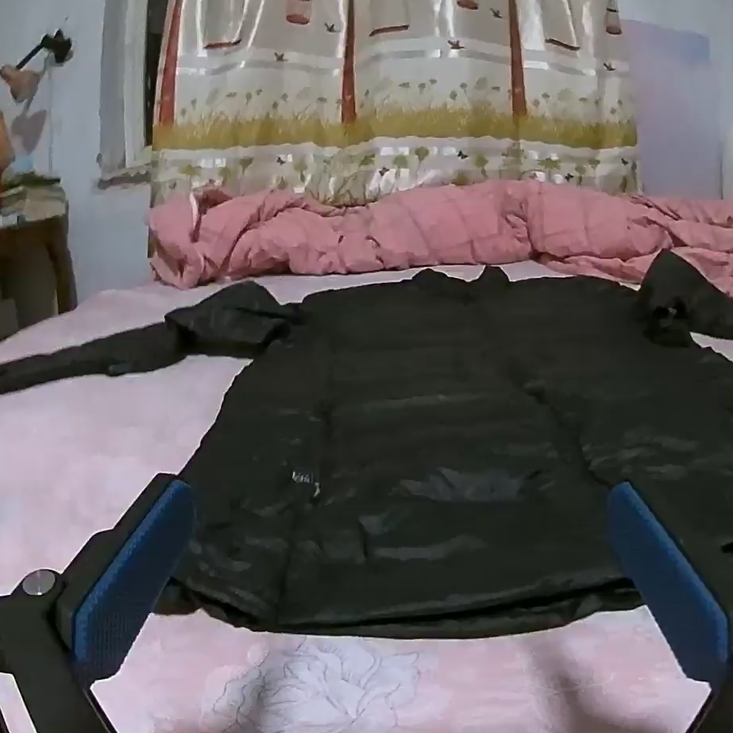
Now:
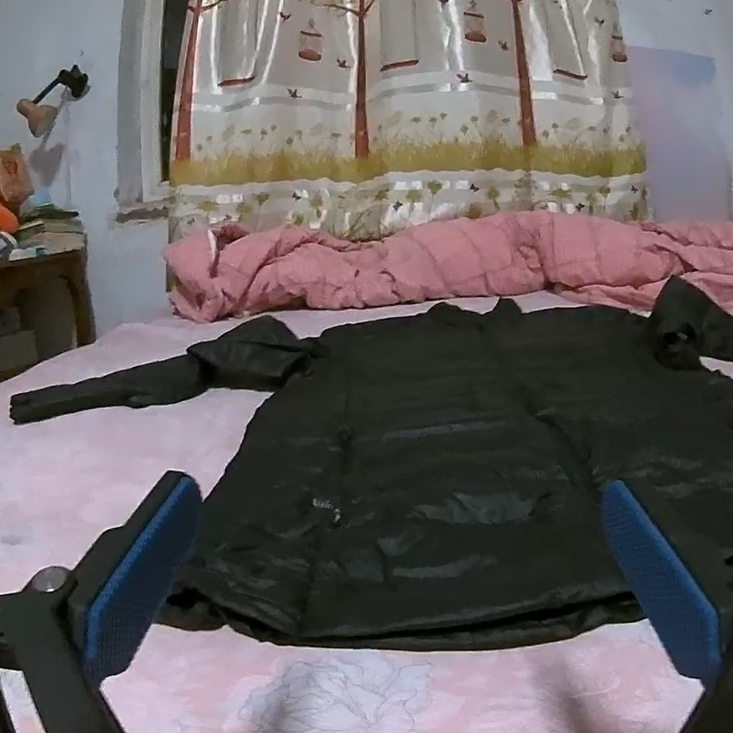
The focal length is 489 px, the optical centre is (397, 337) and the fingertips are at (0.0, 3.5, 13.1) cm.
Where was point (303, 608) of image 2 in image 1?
[281, 592]
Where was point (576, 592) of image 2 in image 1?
[569, 580]
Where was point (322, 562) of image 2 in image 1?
[301, 542]
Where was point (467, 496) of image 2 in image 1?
[453, 472]
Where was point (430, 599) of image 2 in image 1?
[414, 584]
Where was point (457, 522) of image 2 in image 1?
[442, 500]
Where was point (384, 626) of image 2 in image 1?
[367, 612]
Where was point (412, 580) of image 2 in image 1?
[395, 562]
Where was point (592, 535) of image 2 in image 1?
[585, 519]
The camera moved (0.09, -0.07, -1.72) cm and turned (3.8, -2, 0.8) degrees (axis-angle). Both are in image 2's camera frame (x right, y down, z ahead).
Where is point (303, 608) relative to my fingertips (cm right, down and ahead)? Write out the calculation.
Match in image 1: (281, 592)
Lens distortion: too large to triangulate
Depth by eye ≈ 21.9 cm
Right of the camera ≈ -4.8 cm
Down from the camera ≈ 13.9 cm
From the fingertips = (right, down, depth) - fingertips = (-4.8, 13.9, 21.9) - (0.0, 3.5, 13.1) = (-4.8, 10.4, 8.8) cm
Between the fingers? no
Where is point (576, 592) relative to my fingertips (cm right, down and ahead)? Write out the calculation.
Match in image 1: (569, 580)
Lens distortion: too large to triangulate
Depth by eye ≈ 20.3 cm
Right of the camera ≈ 8.8 cm
Down from the camera ≈ 12.5 cm
From the fingertips = (right, down, depth) - fingertips = (8.8, 12.5, 20.3) - (0.0, 3.5, 13.1) = (8.8, 9.0, 7.2) cm
Between the fingers? no
